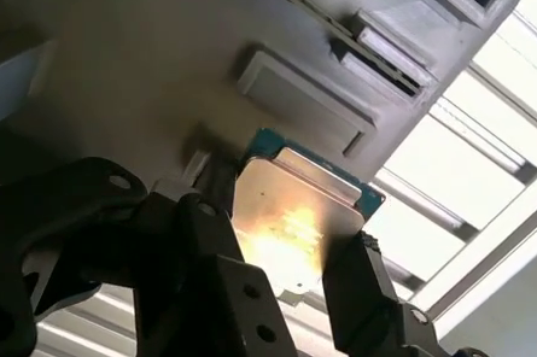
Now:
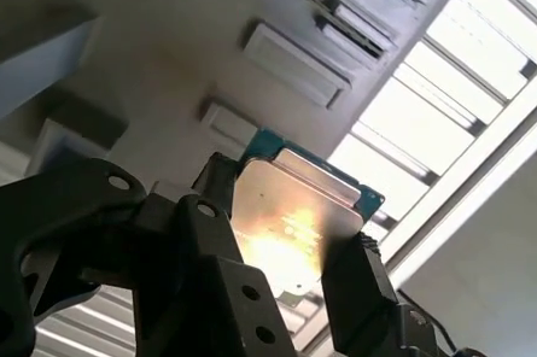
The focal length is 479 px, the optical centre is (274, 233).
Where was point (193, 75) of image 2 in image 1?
[173, 113]
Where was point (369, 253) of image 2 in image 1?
on the gripper
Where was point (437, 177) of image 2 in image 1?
[476, 232]
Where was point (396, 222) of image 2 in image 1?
[423, 282]
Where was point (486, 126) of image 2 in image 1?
out of view
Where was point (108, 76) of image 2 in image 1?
[65, 114]
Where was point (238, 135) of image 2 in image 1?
hidden
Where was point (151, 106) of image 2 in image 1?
[121, 150]
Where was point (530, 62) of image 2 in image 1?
out of view
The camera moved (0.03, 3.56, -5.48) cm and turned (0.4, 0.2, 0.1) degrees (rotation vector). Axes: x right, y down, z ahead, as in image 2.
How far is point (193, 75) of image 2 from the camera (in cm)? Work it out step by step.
Same point in image 1: (173, 113)
Lens distortion: small
Without the rotation = (173, 113) rotated by (-0.4, -0.2, -0.1) degrees = (171, 117)
Parallax in y = 117 − 75 = 42 px
Pixels from centre = 117 − 233 = -116 px
Depth = (focal length × move down − pixels from centre × move ahead) / parallax = (479 × 3.56 − (-116) × (-5.48)) / 42 = (1705.24 − 635.68) / 42 = 1069.56 / 42 = 25.5 cm
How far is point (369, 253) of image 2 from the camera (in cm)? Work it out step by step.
Same point in image 1: it moves with the camera, so can't triangulate
Depth ≈ 14.3 cm
